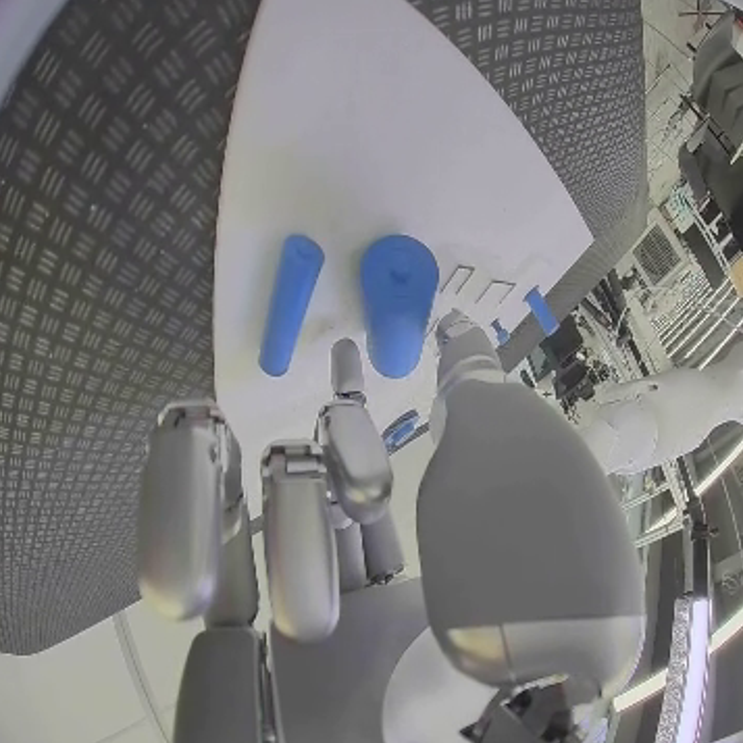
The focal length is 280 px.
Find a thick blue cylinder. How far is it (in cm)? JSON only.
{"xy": [396, 304], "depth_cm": 11.0}
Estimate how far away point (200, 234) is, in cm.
6.7
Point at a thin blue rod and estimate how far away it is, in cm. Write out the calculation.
Location: (292, 304)
Opposite edges: (275, 376), (306, 238)
Span in pixels = √((306 - 275)² + (376 - 238)²) = 141 px
Real span ≈ 4.8 cm
Distance = focal length × real span / span in pixels = 280 × 4.8 / 141 = 9.5 cm
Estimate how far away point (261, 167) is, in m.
0.063
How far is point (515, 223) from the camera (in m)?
0.163
